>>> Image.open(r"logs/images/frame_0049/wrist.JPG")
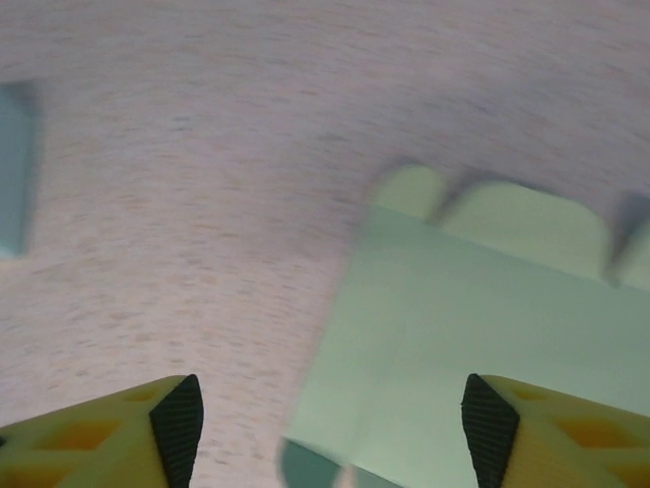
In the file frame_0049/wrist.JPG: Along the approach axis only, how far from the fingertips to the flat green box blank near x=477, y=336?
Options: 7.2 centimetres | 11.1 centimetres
11.1 centimetres
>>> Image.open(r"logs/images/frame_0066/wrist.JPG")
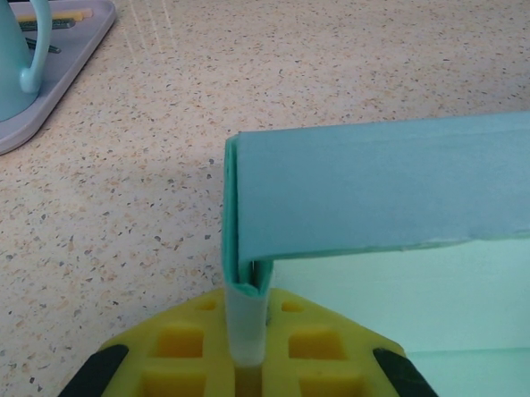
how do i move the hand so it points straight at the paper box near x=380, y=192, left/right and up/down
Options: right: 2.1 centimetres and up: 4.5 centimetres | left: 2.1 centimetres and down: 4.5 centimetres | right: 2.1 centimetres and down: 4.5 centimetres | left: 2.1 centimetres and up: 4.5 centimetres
right: 2.1 centimetres and up: 4.5 centimetres
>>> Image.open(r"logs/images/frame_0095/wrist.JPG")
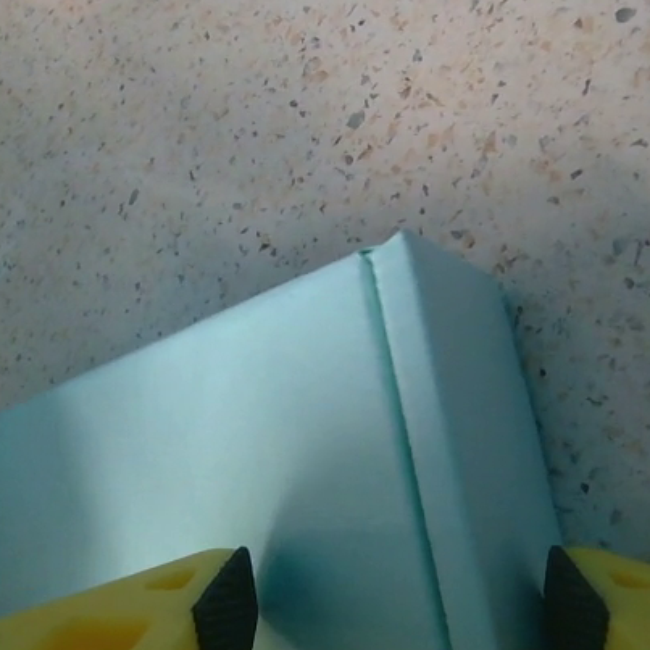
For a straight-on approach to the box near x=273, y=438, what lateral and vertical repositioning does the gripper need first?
left: 1.9 centimetres and up: 1.5 centimetres
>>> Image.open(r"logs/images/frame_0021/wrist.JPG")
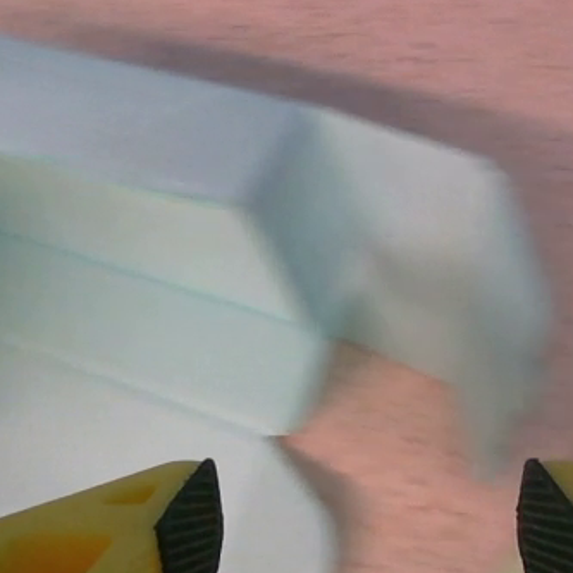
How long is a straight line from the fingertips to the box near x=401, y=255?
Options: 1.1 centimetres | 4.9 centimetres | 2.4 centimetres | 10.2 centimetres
10.2 centimetres
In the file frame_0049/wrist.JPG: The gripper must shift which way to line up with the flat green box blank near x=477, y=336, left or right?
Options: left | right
right
